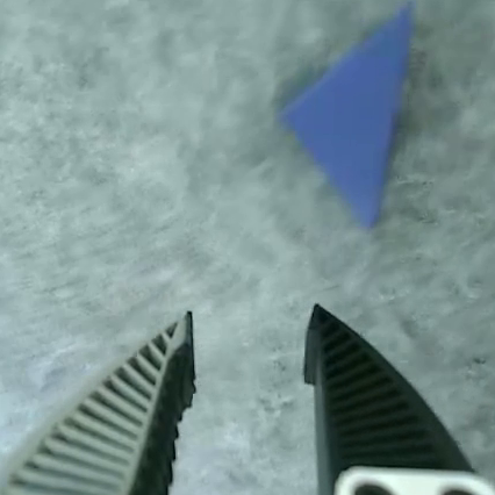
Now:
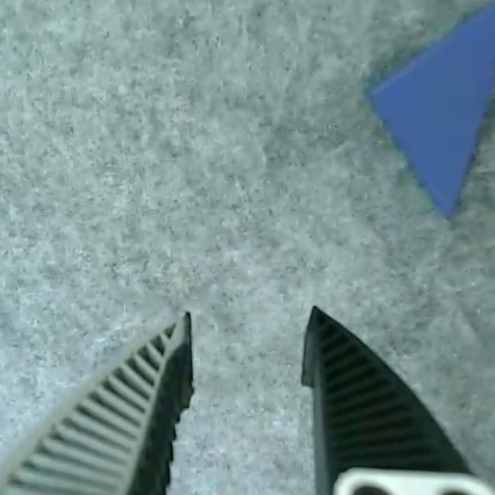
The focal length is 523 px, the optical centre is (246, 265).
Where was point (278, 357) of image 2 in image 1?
[223, 373]
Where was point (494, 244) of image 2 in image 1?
[421, 252]
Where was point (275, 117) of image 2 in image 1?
[194, 140]
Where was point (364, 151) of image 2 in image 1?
[283, 168]
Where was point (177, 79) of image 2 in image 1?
[93, 109]
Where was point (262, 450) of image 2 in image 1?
[215, 463]
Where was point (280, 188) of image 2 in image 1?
[207, 207]
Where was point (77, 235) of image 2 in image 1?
[14, 262]
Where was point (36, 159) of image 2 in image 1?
out of view
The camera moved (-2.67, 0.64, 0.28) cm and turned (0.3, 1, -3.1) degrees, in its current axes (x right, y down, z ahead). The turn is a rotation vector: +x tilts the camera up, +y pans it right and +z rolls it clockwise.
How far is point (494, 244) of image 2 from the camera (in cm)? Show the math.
Same point in image 1: (421, 252)
Lens distortion: small
Without the rotation = (421, 252) rotated by (-0.3, -1, 3.1) degrees = (411, 264)
Parallax in x = 411 − 494 = -83 px
Pixels from centre = 411 − 246 = 165 px
Depth = (focal length × move right − pixels from centre × move ahead) ÷ parallax = (523 × (-2.67) − 165 × 0.28) ÷ (-83) = (-1396.41 − 46.2) ÷ (-83) = -1442.61 ÷ (-83) = 17.4 cm
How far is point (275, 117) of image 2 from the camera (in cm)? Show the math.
Same point in image 1: (194, 140)
Lens distortion: small
Without the rotation = (194, 140) rotated by (-0.3, -1, 3.1) degrees = (192, 140)
Parallax in x = 192 − 275 = -83 px
Pixels from centre = 192 − 246 = -54 px
Depth = (focal length × move right − pixels from centre × move ahead) ÷ parallax = (523 × (-2.67) − (-54) × 0.28) ÷ (-83) = (-1396.41 − (-15.12)) ÷ (-83) = -1381.29 ÷ (-83) = 16.6 cm
